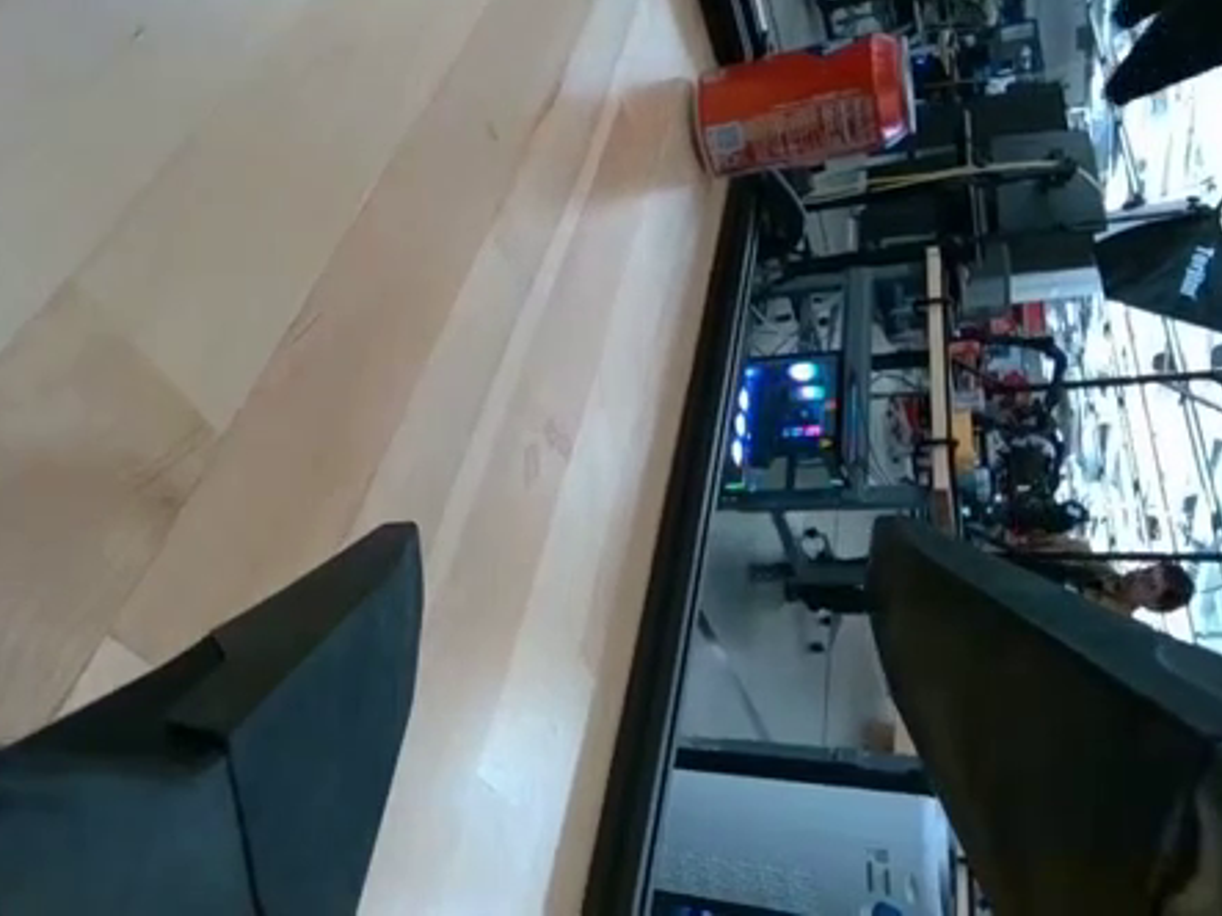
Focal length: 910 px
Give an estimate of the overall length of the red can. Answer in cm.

12.1

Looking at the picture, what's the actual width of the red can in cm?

6.5

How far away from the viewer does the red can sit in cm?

50.8

